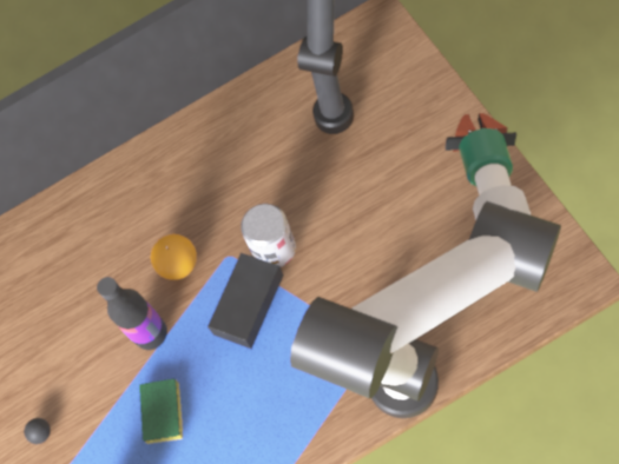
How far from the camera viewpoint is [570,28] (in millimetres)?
2589

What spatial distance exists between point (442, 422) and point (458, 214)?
2.342ft

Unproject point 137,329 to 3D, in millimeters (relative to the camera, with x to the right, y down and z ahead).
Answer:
(-269, 152, 1573)

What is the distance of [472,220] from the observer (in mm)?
1684

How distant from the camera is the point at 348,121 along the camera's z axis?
176.2cm

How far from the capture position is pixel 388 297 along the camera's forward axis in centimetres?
110.5

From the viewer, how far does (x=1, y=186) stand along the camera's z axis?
1.748 m

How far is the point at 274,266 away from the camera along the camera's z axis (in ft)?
5.405

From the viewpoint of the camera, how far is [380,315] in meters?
1.087

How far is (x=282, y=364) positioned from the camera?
1.631 meters

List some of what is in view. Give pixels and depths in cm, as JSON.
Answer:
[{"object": "ball", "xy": [37, 430], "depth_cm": 160.0}, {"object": "bottle", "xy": [132, 315], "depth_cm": 153.6}, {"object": "box", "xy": [245, 300], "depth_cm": 163.1}]

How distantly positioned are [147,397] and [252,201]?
383 mm

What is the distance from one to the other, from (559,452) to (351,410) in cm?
78.5

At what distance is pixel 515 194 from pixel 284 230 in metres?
0.475

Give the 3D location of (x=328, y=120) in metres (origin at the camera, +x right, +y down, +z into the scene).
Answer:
(0.033, -0.193, 1.755)
